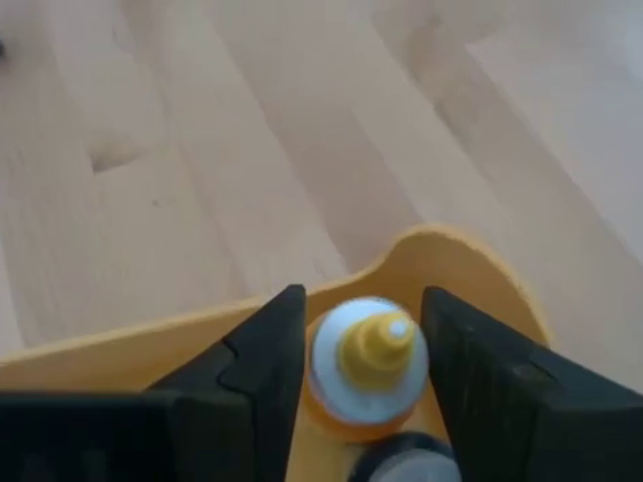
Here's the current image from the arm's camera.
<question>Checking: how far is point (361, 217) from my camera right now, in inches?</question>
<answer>Estimated at 8.7 inches.</answer>
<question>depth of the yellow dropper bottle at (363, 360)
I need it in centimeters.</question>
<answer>Depth: 9.0 centimeters.</answer>
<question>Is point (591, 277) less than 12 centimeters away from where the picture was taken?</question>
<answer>no</answer>
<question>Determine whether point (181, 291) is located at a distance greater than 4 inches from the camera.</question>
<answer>yes</answer>
